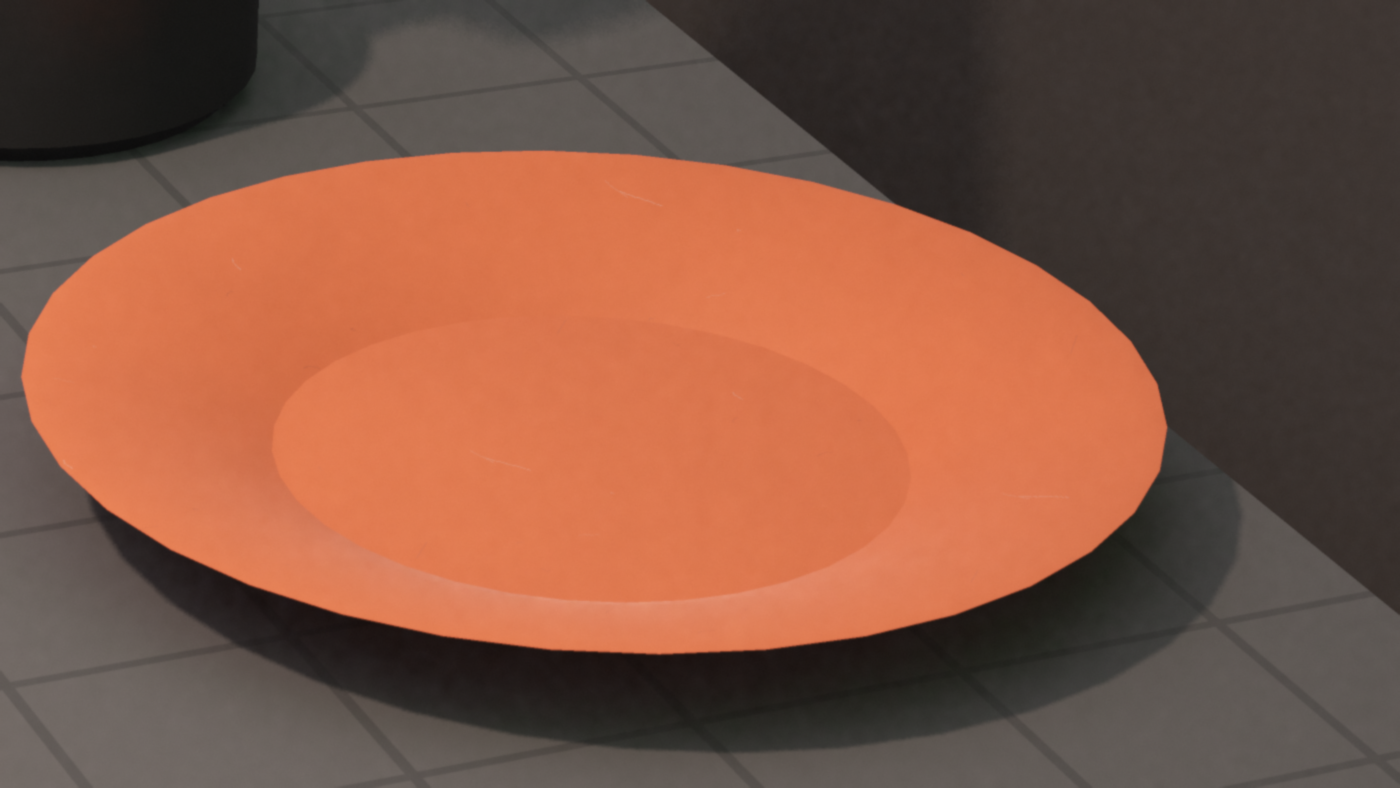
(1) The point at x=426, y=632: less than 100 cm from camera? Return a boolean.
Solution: true
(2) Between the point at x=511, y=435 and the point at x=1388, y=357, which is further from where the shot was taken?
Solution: the point at x=1388, y=357
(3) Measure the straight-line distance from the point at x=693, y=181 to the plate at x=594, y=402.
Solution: approx. 6.0 cm
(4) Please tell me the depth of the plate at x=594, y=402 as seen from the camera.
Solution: approx. 85.7 cm
